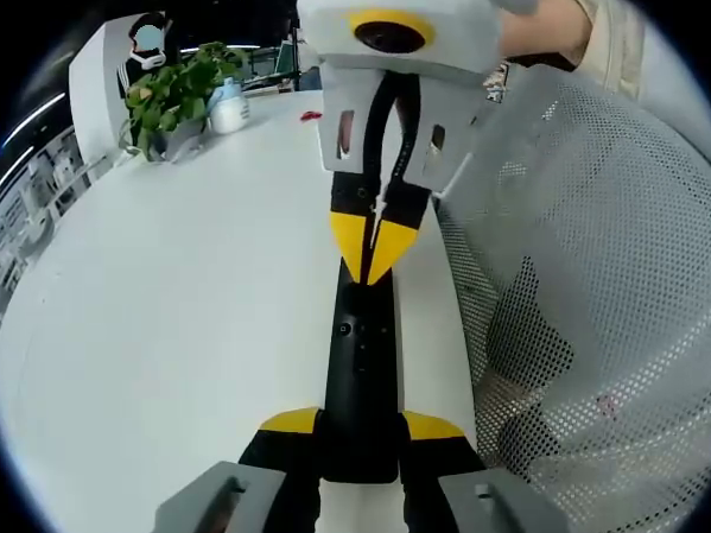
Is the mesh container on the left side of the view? No, it's on the right.
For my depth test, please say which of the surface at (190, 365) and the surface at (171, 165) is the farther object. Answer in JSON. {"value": "surface at (171, 165)"}
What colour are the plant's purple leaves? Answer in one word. Green
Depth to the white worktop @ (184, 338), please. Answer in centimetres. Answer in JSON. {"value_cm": 14.4}
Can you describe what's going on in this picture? A gripper with yellow-tipped black fingers is holding a long black object, which looks like a remote control, over a white table, while a second similar gripper reaches in from the top. A grey perforated mesh container stands on the right. A leafy green plant and a person are in the background.
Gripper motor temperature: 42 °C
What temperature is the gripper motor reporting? 42 °C
